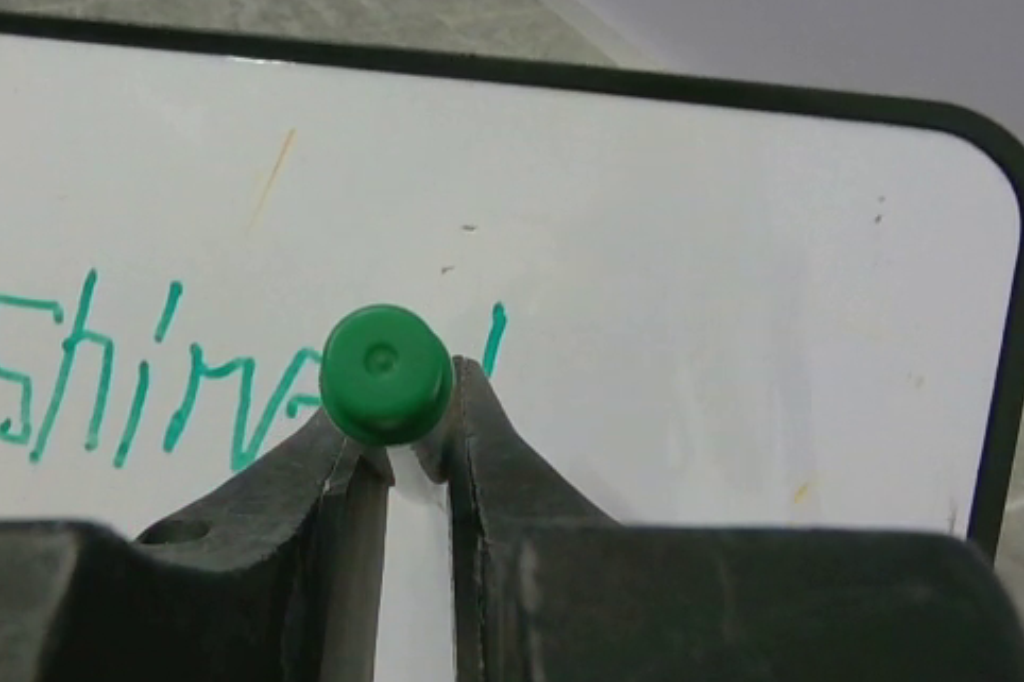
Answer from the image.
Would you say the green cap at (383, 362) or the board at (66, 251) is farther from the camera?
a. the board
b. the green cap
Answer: a.
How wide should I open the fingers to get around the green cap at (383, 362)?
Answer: 1.5 centimetres
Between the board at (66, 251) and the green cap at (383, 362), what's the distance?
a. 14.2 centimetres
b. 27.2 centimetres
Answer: a.
